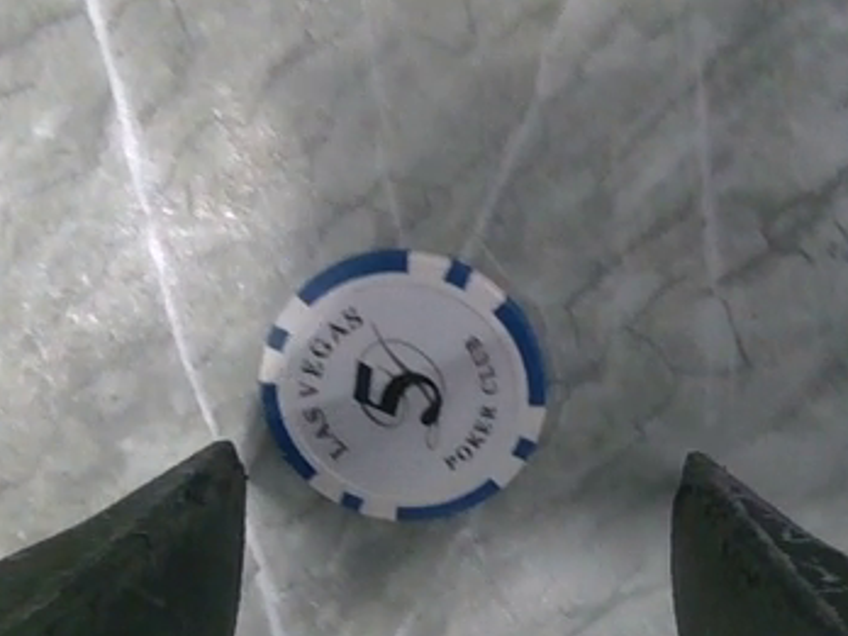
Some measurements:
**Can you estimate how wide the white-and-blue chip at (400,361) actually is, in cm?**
Roughly 4.0 cm.

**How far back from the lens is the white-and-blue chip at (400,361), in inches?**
Somewhere near 5.8 in.

